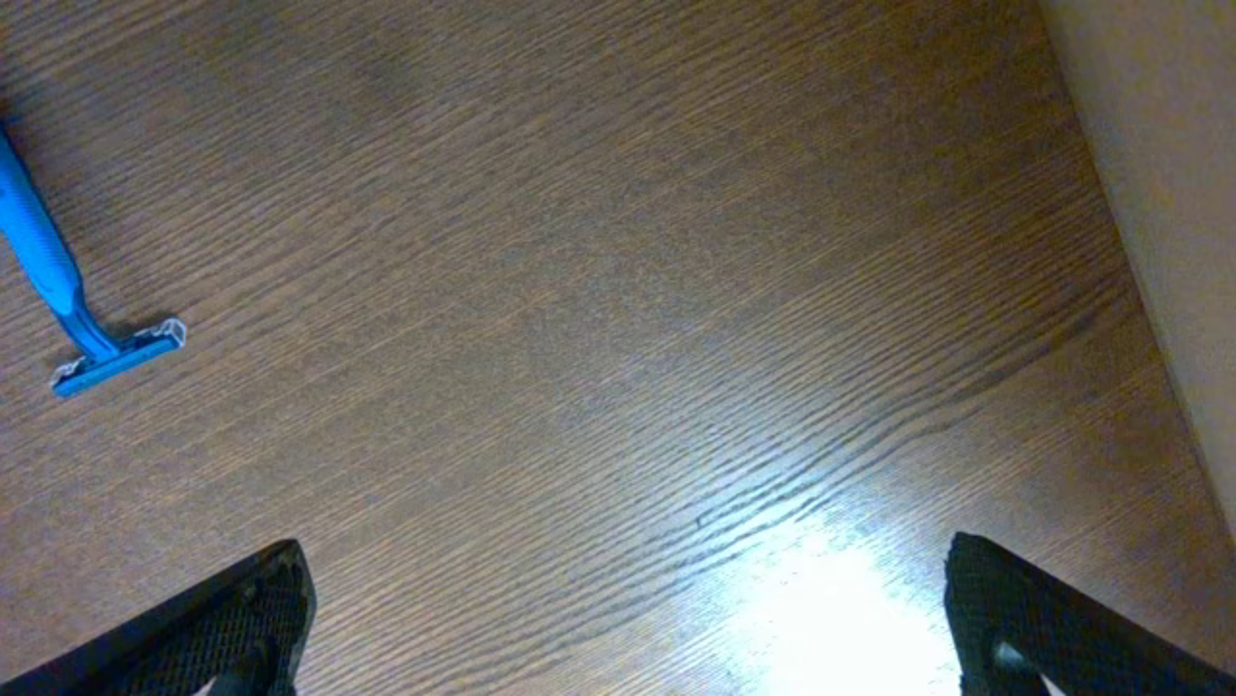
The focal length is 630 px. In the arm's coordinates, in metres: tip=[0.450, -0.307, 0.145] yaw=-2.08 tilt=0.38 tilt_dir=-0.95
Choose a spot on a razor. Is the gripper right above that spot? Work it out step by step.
Razor: at (56, 252)
Where the gripper would land: (547, 402)
Gap right in the image ≈ -0.158 m
Gap up in the image ≈ 0.055 m
Image right, in the arm's axes = (cos(yaw), sin(yaw)) = (cos(-2.08), sin(-2.08)) = (-0.487, -0.873)
Image up, in the arm's axes = (-sin(yaw), cos(yaw)) = (0.873, -0.487)
Move = gap right × image right + gap up × image up = -0.158 × (-0.487, -0.873) + 0.055 × (0.873, -0.487) = (0.125, 0.111) m
New position = tip + move = (0.450, -0.307) + (0.125, 0.111) = (0.575, -0.196) m
Distance to move = √(0.125² + 0.111²) = 0.167 m
Lined up (within 0.02 m)? 0.167 ≥ 0.02, so no
